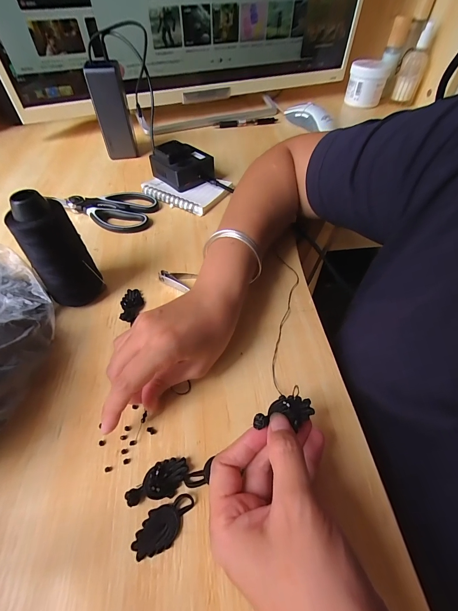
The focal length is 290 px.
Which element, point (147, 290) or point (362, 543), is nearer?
point (362, 543)

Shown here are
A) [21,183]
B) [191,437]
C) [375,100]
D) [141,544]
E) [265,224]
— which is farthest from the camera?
[375,100]

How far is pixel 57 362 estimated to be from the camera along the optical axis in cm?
26.4

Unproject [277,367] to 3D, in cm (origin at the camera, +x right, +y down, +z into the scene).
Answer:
(4.4, 5.7, 26.1)

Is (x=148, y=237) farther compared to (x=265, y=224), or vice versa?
(x=148, y=237)

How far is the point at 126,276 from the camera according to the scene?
0.336 meters

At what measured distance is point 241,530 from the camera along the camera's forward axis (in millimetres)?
144

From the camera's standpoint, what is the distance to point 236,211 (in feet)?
1.014

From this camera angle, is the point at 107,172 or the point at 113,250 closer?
the point at 113,250

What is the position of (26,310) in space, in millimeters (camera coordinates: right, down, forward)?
(-177, 4, 250)

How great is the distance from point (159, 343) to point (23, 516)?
0.479 ft

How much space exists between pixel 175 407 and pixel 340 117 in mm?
811

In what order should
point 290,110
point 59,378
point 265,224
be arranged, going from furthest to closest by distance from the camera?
point 290,110 → point 265,224 → point 59,378

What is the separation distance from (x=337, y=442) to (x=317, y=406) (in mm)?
30

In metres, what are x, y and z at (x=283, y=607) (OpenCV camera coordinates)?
(0.023, 0.128, 0.122)

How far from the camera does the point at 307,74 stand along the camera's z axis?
726 mm

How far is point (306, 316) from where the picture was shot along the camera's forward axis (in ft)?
0.983

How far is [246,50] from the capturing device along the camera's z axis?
62.4 cm

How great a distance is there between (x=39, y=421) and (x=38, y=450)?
0.022 m

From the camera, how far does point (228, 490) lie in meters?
0.166

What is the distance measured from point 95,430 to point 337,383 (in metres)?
0.203

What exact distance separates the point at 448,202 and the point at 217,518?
25.2cm

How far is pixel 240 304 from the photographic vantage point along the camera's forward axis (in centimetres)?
25.5
